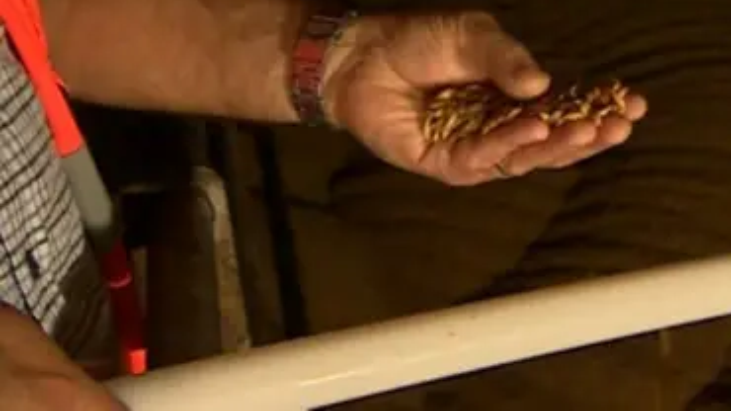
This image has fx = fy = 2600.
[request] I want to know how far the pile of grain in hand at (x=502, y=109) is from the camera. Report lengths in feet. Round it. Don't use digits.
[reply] five feet
